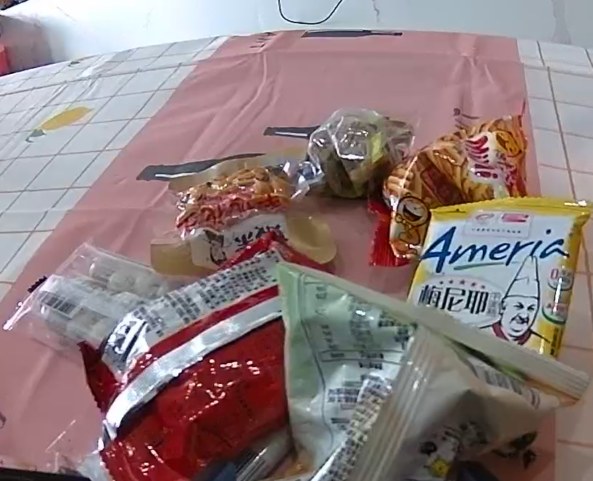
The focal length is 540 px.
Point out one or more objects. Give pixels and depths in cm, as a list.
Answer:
- pale green bag (391, 406): 13.8 cm

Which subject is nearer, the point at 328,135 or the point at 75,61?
the point at 328,135

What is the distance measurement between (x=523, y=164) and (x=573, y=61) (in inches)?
11.44

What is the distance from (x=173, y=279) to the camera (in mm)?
249

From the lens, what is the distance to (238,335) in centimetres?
18.9

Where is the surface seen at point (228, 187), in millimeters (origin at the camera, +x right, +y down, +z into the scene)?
(-36, -28, 286)

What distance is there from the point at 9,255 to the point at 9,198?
79mm

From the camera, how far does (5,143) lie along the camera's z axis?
1.519ft

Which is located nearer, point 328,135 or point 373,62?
point 328,135

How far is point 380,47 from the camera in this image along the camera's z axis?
0.48 metres

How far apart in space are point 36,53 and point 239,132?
1970mm

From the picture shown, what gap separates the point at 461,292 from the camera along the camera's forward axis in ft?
0.61

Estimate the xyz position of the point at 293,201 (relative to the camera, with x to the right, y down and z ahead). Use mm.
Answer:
(-2, -20, 278)

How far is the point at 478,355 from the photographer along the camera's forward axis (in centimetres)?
14.3

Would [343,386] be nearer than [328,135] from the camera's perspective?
Yes

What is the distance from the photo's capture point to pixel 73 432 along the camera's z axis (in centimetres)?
20.9

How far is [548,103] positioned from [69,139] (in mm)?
386

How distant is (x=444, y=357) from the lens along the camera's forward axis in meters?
0.14
